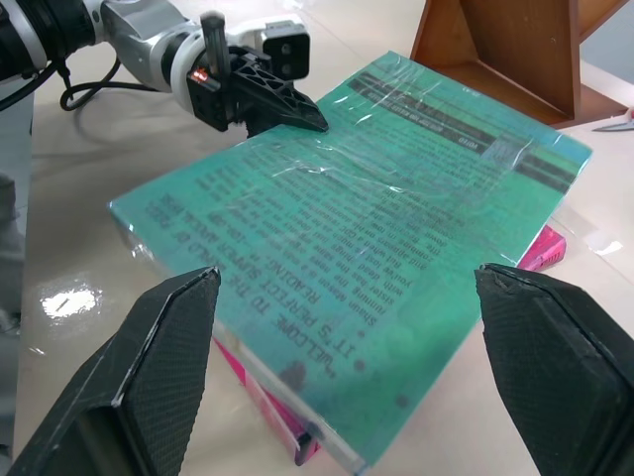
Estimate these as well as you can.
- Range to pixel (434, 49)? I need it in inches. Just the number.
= 18.7
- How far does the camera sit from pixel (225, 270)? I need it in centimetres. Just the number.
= 16.1
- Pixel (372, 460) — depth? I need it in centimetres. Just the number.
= 12.4
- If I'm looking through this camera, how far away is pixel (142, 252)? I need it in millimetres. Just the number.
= 181
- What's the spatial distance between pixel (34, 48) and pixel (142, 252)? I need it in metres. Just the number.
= 0.187
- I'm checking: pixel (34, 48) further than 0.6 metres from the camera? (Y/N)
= N
